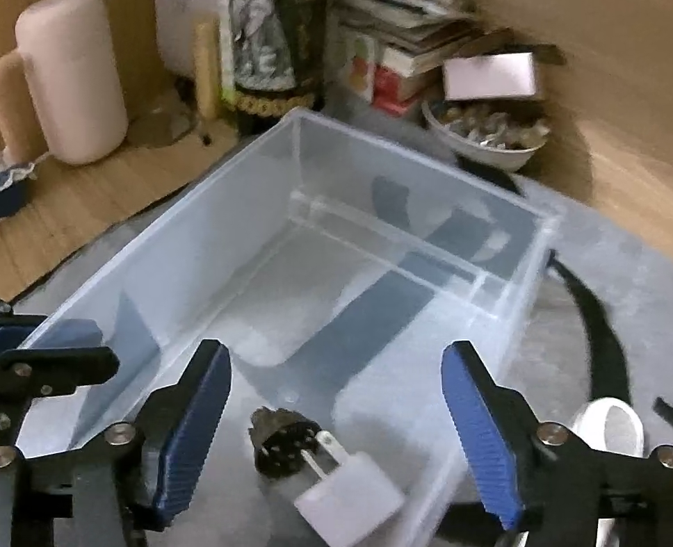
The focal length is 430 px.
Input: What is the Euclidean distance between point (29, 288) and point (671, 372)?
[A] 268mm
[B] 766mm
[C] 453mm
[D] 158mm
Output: C
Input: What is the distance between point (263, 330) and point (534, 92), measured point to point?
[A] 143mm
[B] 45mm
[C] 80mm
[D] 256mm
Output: D
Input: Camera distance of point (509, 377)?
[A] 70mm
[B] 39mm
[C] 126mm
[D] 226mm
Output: D
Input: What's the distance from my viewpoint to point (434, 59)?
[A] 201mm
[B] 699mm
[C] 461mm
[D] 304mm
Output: D
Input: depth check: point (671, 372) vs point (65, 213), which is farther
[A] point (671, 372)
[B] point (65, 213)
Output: B
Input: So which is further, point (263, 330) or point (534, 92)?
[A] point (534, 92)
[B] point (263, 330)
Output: A
